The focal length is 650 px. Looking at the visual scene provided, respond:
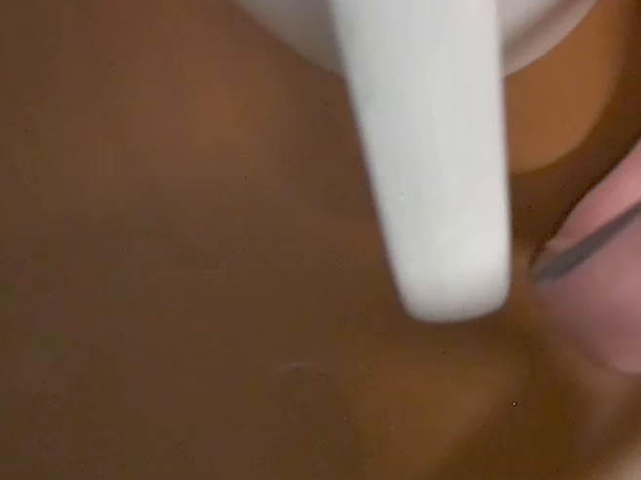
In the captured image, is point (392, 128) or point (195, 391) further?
point (195, 391)

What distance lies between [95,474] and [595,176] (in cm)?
9.8

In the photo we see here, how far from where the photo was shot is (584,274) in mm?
66

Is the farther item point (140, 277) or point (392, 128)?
point (140, 277)

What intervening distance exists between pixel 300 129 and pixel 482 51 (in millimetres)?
73

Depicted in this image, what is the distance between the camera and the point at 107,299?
0.133m

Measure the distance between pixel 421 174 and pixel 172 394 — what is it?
82 mm

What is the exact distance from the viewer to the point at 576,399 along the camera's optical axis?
0.382 feet

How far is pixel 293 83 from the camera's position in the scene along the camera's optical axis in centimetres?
12.4

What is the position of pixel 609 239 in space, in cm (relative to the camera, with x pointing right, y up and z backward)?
(2.8, 0.0, -6.1)

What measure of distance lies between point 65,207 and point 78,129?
1.3 centimetres

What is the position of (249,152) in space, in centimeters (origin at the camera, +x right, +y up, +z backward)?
(-1.1, 1.5, -12.7)

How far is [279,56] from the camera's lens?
0.125 meters

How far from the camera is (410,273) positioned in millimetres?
75

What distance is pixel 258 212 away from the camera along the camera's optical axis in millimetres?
127

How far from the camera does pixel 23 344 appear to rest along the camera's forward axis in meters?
0.136

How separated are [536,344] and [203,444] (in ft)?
0.195

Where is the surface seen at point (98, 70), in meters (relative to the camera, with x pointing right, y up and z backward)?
(-0.035, 0.028, -0.131)

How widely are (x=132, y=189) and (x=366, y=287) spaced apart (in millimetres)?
43

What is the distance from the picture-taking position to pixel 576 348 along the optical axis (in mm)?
116
